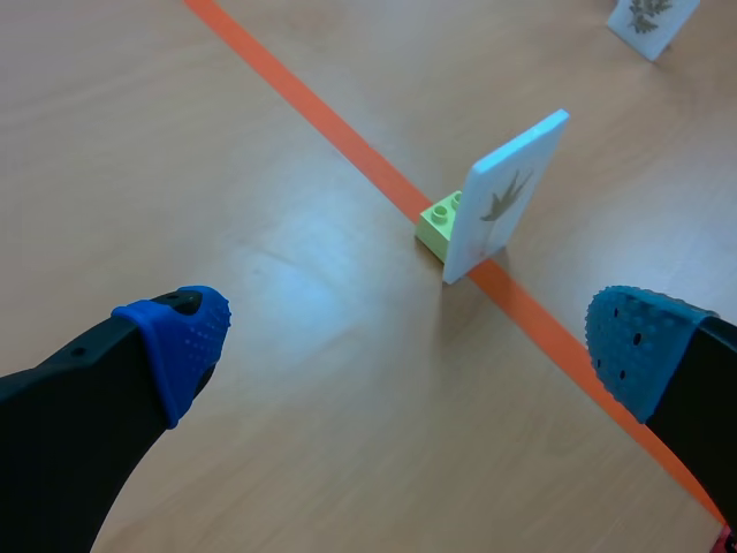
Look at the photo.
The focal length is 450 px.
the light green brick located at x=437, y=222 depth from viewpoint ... 24.1 cm
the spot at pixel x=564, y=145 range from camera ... 30.5 cm
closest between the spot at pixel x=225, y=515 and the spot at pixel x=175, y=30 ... the spot at pixel x=225, y=515
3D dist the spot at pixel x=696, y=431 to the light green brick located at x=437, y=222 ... 17.2 cm
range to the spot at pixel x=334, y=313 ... 23.1 cm
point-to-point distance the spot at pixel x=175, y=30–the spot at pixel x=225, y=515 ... 31.2 cm
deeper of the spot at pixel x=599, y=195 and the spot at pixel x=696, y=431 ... the spot at pixel x=599, y=195
